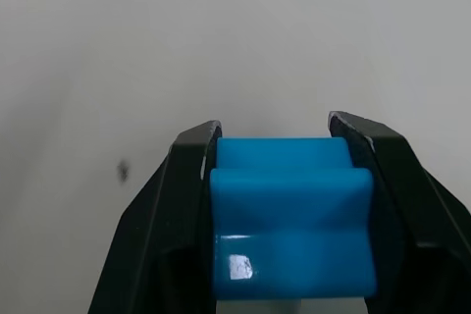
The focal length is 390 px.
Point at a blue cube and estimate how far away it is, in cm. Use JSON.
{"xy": [292, 231], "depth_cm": 6.9}
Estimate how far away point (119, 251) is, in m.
0.057
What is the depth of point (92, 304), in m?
0.052
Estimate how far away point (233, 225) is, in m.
0.068
